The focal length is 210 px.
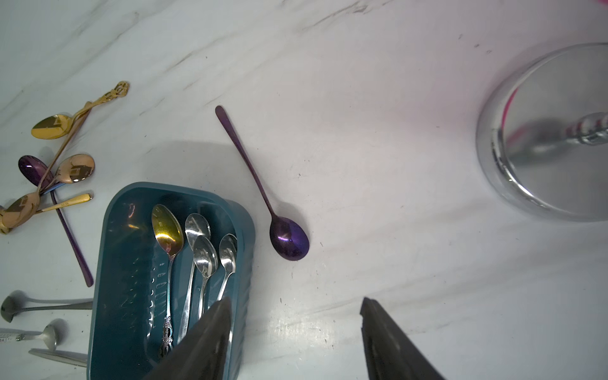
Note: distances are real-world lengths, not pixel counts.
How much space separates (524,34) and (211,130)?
35.4 cm

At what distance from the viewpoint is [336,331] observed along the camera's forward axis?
24.3 cm

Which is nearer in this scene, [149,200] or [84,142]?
[149,200]

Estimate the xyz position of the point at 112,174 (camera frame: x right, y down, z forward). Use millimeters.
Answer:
(-268, -21, 312)

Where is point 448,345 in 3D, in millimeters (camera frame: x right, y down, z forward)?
(159, 149, 220)

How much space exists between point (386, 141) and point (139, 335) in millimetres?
384

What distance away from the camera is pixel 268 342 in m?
0.259

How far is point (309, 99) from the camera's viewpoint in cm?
25.5

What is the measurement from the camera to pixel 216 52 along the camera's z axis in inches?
11.08

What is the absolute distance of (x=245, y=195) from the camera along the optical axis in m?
0.269

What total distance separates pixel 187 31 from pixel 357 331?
41.6 cm

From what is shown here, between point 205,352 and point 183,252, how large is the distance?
25.1 centimetres

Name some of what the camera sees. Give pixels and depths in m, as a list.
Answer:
- purple spoon [288,238]: 0.240 m

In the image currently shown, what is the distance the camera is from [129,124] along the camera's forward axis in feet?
1.011

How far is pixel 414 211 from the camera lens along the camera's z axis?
0.229m

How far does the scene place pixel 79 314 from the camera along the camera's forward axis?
1.050 ft

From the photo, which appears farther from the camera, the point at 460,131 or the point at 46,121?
the point at 46,121

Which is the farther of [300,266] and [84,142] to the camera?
[84,142]
